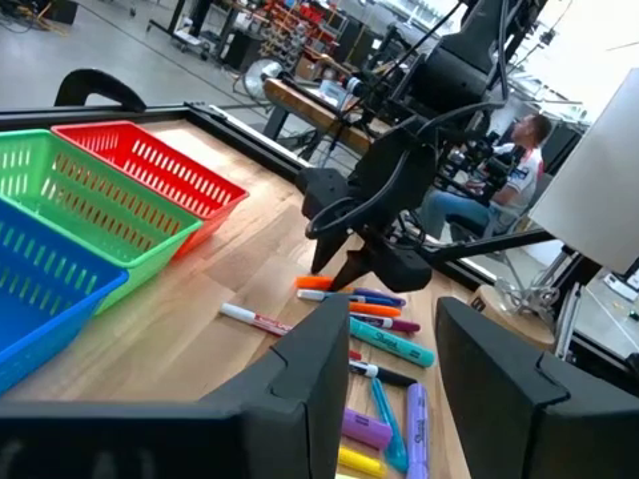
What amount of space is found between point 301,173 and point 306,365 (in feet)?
1.515

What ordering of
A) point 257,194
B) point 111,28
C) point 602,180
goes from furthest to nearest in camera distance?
point 111,28 > point 257,194 > point 602,180

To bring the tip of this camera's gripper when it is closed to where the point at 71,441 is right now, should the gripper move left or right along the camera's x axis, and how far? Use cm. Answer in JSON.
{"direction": "left", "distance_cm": 4.1}

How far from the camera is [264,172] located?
0.751 m

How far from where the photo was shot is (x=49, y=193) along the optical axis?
0.389m

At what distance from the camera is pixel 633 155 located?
1.691 feet

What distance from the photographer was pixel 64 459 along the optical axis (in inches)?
1.47

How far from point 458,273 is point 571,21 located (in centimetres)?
433.5

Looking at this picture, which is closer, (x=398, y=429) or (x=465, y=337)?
(x=465, y=337)

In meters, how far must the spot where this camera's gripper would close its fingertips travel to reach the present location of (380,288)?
0.481

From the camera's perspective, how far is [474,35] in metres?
0.413

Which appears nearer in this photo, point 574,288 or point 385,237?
point 385,237

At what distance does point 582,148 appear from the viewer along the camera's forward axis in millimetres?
578

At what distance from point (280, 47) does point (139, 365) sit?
184.48 inches

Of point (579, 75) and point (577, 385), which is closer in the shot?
point (577, 385)

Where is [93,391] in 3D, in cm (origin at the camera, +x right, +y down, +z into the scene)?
(-13.2, 9.0, 26.5)

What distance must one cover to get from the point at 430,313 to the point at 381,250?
0.657 feet

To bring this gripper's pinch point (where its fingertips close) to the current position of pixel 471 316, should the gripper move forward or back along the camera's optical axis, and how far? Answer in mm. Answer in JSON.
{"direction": "back", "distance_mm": 18}

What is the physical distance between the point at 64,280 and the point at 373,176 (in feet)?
0.766

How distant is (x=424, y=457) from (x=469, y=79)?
0.324m

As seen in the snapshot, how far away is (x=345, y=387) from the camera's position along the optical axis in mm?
94

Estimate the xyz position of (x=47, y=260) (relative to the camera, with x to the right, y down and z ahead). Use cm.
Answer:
(-16.6, 1.3, 28.0)

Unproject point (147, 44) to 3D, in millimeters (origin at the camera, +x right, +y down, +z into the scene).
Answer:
(-1830, -2086, 4792)

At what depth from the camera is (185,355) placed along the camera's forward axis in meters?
0.321

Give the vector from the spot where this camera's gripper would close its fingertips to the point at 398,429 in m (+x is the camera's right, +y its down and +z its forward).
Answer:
(0.045, 0.136, 0.240)

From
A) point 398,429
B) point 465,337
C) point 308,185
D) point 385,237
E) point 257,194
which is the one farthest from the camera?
point 257,194

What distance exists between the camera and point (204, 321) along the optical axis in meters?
0.362
